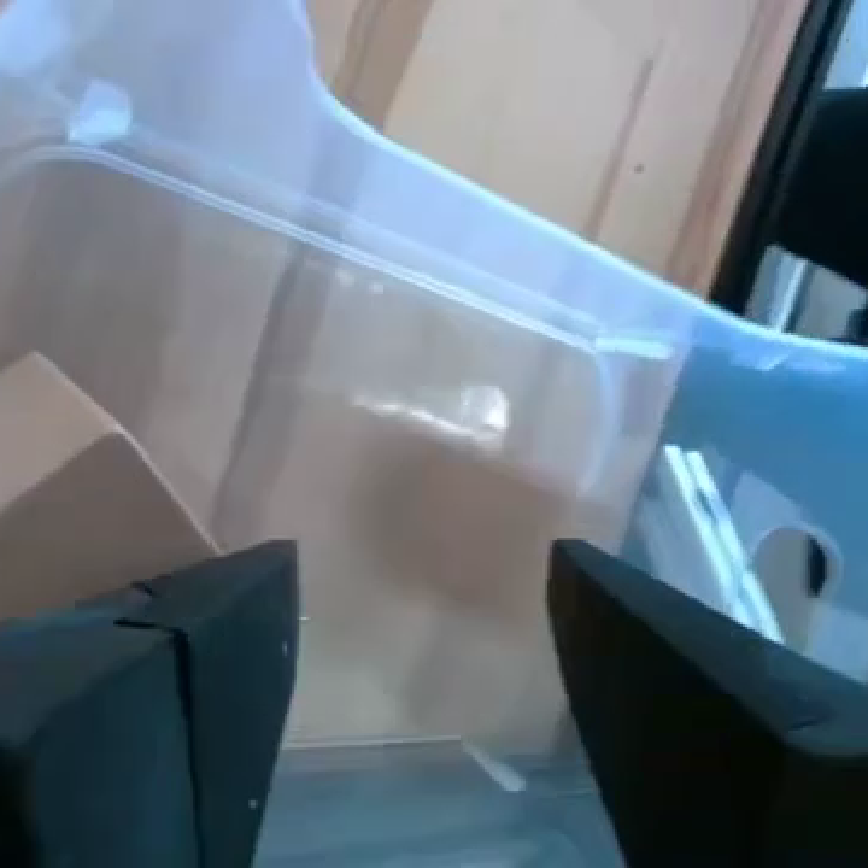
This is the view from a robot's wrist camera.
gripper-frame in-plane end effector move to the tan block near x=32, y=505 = 1.8 in left, 0.8 in up
